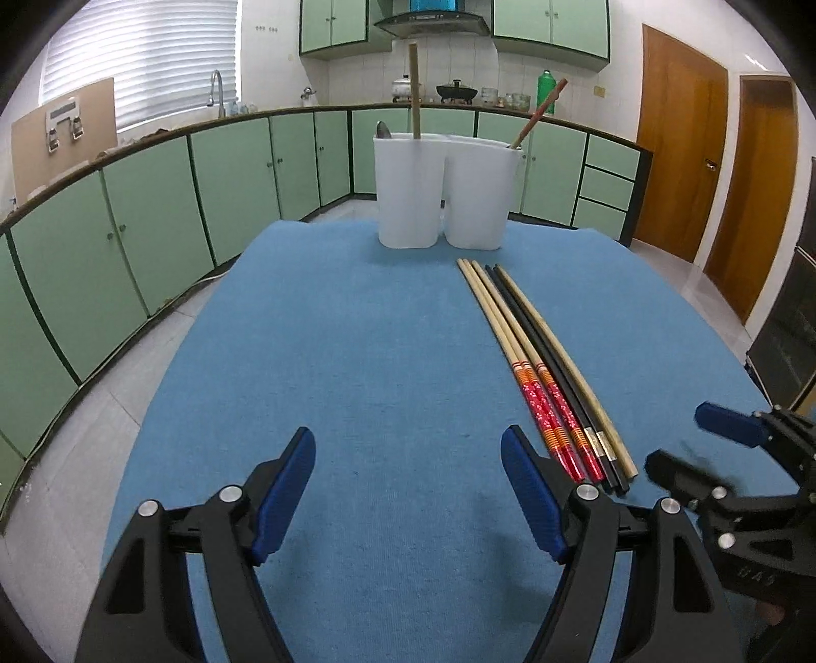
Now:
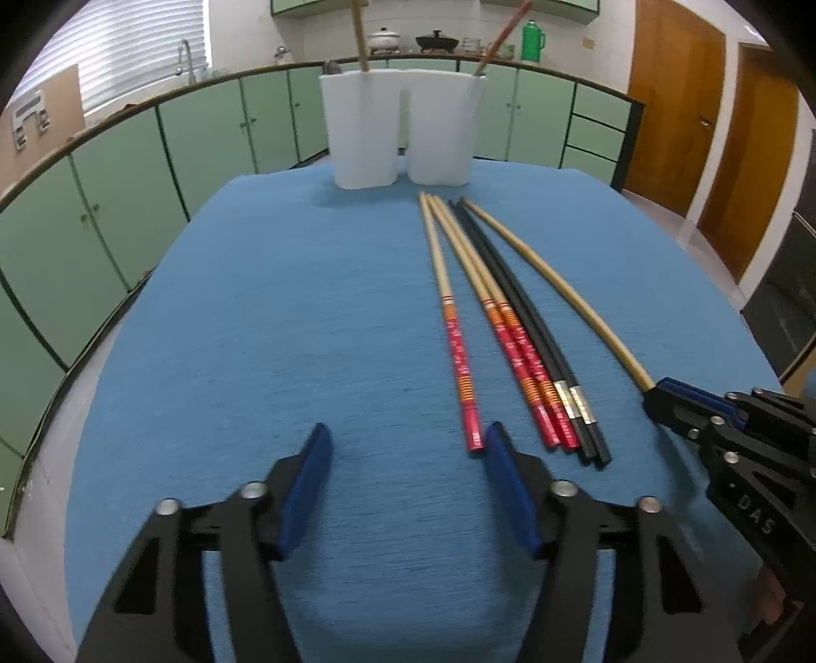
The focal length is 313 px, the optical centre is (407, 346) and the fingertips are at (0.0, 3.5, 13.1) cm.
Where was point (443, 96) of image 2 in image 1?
[483, 166]
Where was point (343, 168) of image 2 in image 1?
[389, 227]
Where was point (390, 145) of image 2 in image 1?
[433, 209]
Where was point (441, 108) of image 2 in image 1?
[481, 177]
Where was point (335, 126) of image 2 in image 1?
[384, 187]
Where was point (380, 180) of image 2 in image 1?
[421, 242]
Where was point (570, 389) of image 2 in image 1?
[597, 433]
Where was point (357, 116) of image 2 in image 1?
[406, 181]
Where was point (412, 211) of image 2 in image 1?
[454, 275]
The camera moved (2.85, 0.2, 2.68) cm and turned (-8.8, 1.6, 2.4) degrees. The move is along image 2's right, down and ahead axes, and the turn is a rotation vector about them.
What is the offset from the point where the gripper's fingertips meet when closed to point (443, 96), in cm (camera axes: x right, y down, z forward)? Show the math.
In image 1: (483, 166)
Lens distortion: too large to triangulate
Estimated depth ≈ 20.4 cm
Right of the camera ≈ 3.1 cm
Down from the camera ≈ -21.6 cm
From the fingertips = (right, down, depth) − fingertips = (3.1, -21.6, 20.4) − (0.0, 3.5, 13.1) = (3.1, -25.1, 7.3) cm
If I closed now, would that point be between the fingertips? no
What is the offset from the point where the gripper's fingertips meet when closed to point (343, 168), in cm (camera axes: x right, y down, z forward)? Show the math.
In image 1: (389, 227)
Lens distortion: too large to triangulate
Estimated depth ≈ 26.1 cm
Right of the camera ≈ -6.1 cm
Down from the camera ≈ -17.2 cm
From the fingertips = (right, down, depth) − fingertips = (-6.1, -17.2, 26.1) − (0.0, 3.5, 13.1) = (-6.1, -20.7, 13.0) cm
If I closed now, would that point be between the fingertips? no
